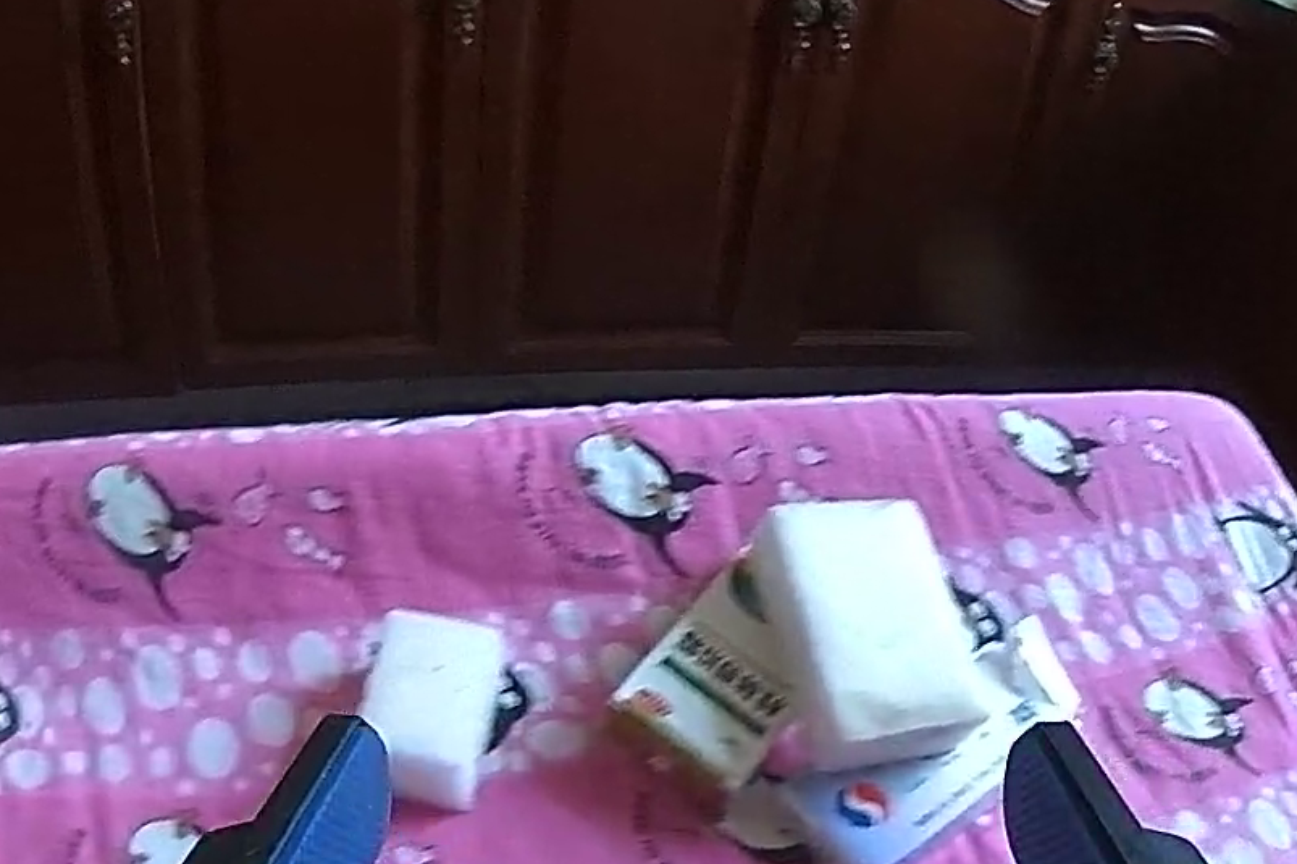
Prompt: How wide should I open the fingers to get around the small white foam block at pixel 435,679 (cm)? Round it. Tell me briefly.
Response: The physical width of the small white foam block at pixel 435,679 comes out to 4cm.

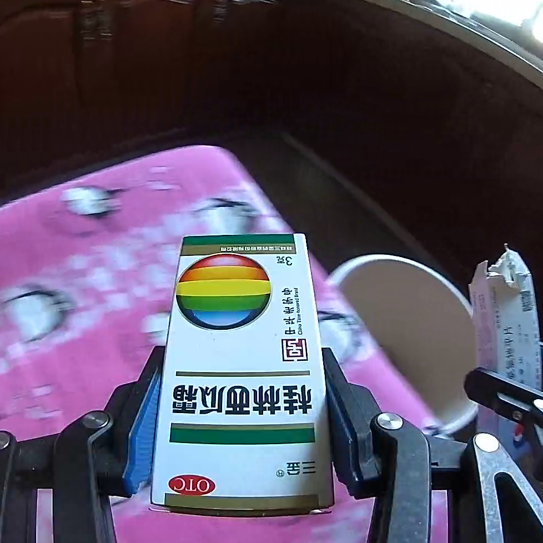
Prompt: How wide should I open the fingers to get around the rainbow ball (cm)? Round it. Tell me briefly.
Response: The physical width of the rainbow ball comes out to 3cm.

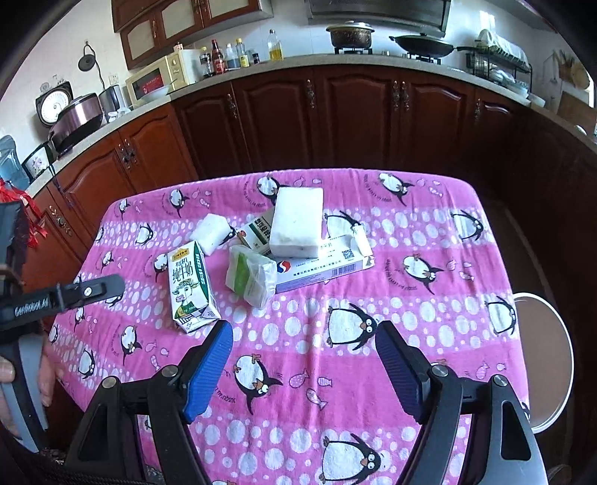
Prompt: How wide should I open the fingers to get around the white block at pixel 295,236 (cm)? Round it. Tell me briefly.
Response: The physical width of the white block at pixel 295,236 comes out to 6cm.

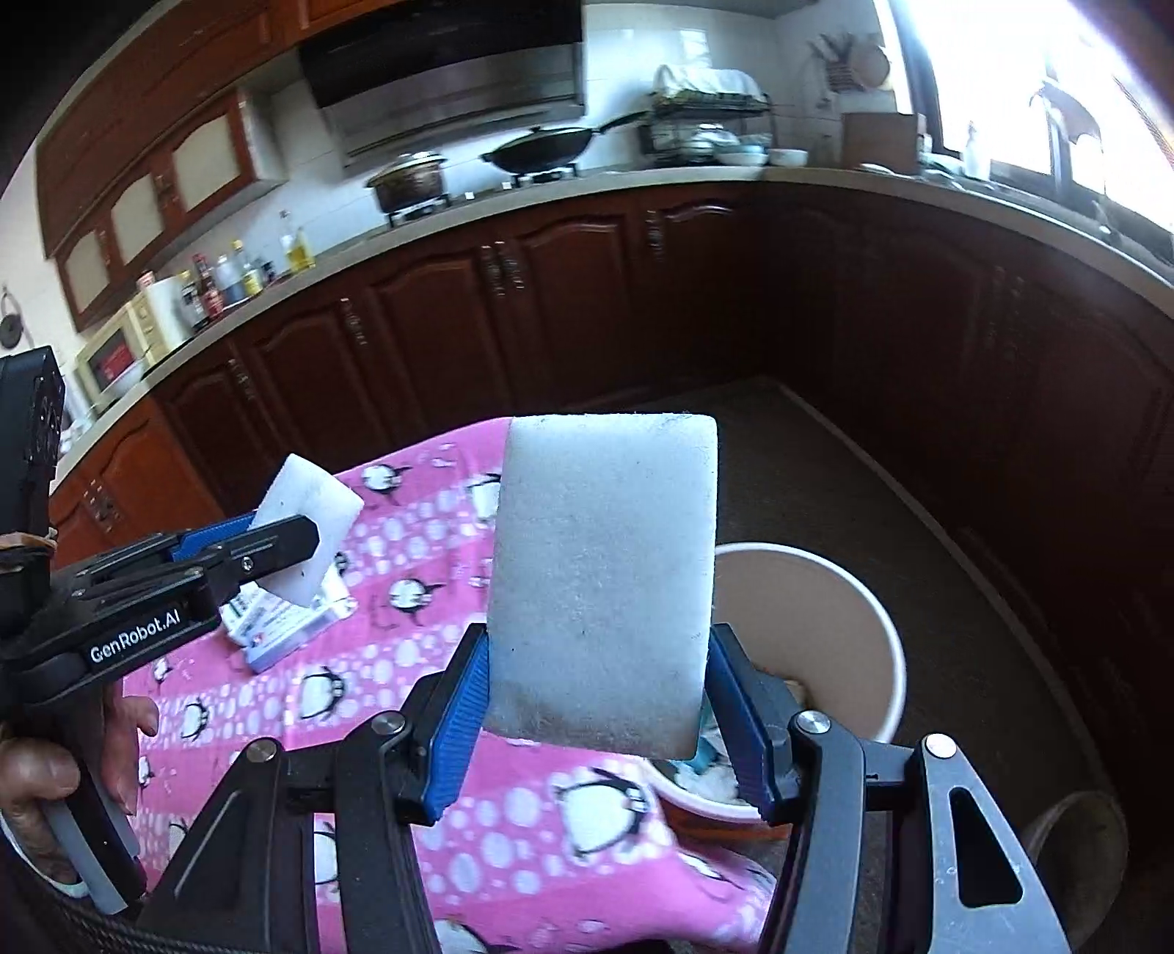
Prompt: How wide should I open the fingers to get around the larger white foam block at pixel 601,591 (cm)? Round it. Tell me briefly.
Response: The physical width of the larger white foam block at pixel 601,591 comes out to 5cm.

